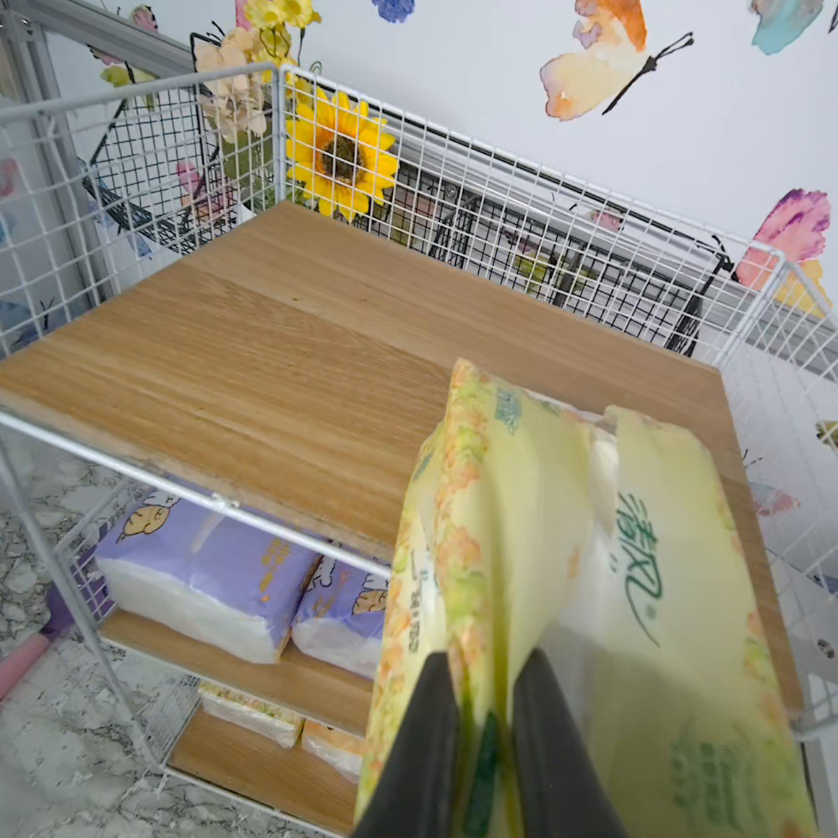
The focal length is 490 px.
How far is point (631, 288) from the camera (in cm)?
44.7
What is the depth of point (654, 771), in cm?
8.3
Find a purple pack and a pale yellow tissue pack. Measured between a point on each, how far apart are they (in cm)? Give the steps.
Purple pack: at (196, 571), depth ≈ 23.9 cm
Pale yellow tissue pack: at (563, 508), depth ≈ 11.1 cm
Gap across the image ≈ 16.6 cm
Depth gap = 23.9 - 11.1 = 12.8 cm
Straight-line distance = √(gap across the image² + depth gap²) = √(16.6² + 12.8²) = 21.0 cm
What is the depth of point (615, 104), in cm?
41.4
